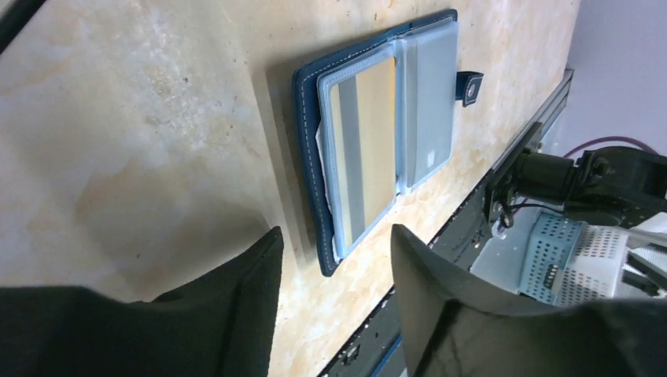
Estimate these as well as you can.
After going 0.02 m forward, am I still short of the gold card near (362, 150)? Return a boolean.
True

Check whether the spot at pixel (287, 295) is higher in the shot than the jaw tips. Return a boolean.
False.

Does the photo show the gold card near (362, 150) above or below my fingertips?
In the photo, the gold card near (362, 150) is above the fingertips.

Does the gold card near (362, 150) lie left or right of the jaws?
Right, judging by the image.

